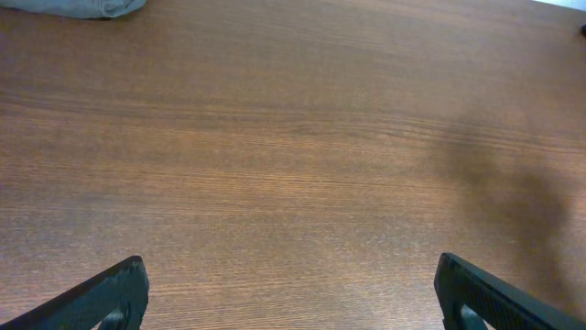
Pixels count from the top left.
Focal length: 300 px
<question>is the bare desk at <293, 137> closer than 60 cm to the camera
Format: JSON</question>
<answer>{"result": true}</answer>
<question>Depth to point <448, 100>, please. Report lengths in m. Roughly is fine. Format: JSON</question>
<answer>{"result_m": 0.45}</answer>
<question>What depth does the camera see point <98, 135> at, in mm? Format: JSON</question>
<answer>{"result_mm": 301}</answer>
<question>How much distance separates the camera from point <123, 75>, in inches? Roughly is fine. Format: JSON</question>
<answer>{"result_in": 13}</answer>
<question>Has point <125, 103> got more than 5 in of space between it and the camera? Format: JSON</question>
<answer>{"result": true}</answer>
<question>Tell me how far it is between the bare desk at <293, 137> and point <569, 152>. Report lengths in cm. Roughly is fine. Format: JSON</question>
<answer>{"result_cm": 44}</answer>
